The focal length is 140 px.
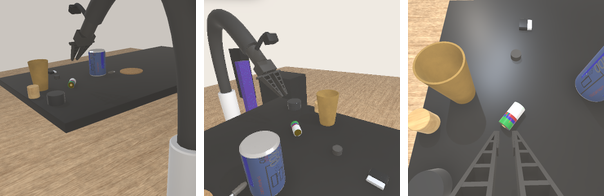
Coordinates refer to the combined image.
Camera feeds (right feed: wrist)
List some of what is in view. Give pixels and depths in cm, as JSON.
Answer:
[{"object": "cap", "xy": [516, 55], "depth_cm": 31.6}, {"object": "cup", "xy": [443, 68], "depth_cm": 25.1}, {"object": "battery", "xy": [511, 115], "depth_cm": 25.0}, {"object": "cylinder", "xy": [430, 183], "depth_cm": 20.7}]

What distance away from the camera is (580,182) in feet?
0.753

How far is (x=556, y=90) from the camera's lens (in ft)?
0.965

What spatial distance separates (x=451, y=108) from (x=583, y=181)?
0.278 metres

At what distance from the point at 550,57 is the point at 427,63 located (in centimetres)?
25.9

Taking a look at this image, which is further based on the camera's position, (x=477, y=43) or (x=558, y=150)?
(x=477, y=43)

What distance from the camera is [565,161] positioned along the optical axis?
0.242 metres

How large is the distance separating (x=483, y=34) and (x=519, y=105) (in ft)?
0.737

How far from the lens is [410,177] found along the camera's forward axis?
24.2 cm

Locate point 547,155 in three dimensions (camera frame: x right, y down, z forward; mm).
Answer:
(76, 105, 247)

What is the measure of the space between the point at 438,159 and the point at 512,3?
0.444m

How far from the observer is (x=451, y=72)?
269mm

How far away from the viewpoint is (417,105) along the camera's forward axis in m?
1.257

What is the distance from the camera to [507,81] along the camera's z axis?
30.7 cm

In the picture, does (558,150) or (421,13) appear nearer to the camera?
(558,150)

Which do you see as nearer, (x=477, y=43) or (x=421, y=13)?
(x=477, y=43)

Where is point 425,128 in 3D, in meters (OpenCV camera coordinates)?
(-0.139, 0.053, 0.240)

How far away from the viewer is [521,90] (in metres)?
0.297
